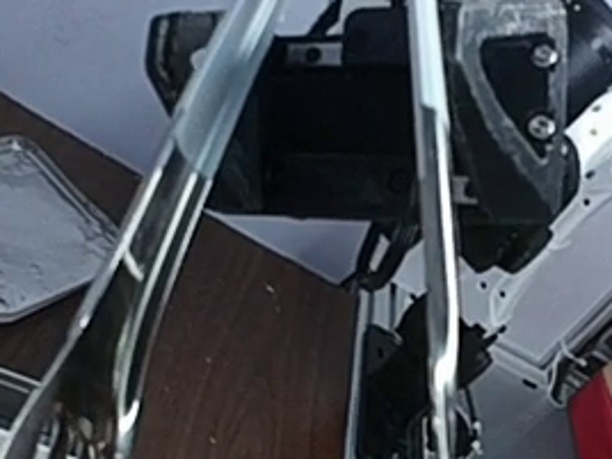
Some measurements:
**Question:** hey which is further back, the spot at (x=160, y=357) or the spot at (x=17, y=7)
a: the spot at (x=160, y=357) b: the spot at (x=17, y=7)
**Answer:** b

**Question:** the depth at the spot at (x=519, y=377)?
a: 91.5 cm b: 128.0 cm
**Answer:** a

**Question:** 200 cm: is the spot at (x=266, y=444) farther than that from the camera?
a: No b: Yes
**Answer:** a

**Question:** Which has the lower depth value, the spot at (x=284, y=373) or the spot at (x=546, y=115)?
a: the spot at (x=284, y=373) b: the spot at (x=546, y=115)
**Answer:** b

